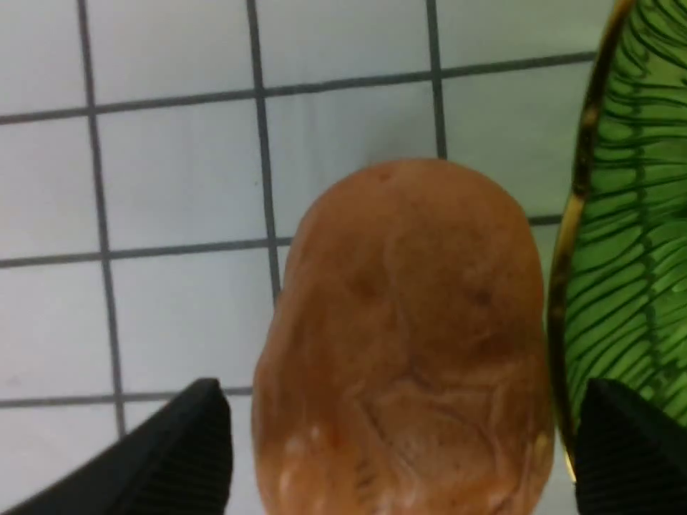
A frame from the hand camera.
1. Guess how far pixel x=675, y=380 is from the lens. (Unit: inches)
6.1
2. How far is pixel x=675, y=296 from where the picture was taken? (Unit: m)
0.153
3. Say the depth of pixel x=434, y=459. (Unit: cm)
11.0
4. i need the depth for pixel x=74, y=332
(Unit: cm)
18.5
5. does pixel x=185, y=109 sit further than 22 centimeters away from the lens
no
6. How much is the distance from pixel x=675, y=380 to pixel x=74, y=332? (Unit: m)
0.159
